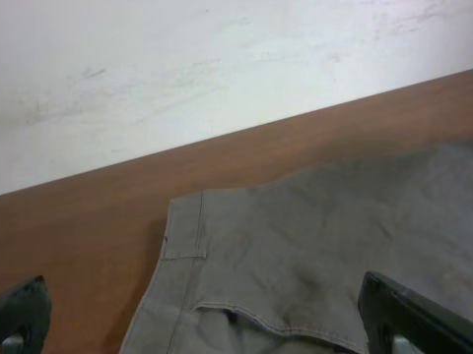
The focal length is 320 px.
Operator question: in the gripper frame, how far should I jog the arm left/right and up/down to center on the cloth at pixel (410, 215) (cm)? 22.5 centimetres to the right and 12.0 centimetres down.
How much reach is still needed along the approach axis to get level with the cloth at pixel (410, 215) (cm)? 22.6 centimetres.
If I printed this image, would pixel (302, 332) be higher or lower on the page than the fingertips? Lower.
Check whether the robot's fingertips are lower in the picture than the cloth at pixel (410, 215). Yes.
